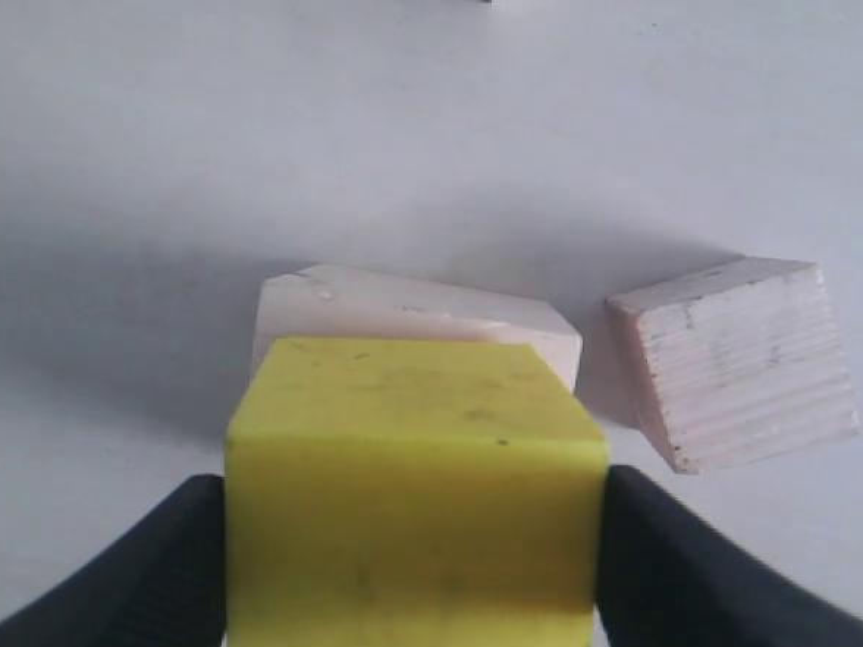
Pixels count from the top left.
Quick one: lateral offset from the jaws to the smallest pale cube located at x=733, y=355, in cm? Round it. Right 9 centimeters.
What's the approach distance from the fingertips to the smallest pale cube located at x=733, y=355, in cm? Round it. 8 centimeters.
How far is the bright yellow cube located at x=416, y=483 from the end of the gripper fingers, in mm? 19 millimeters.
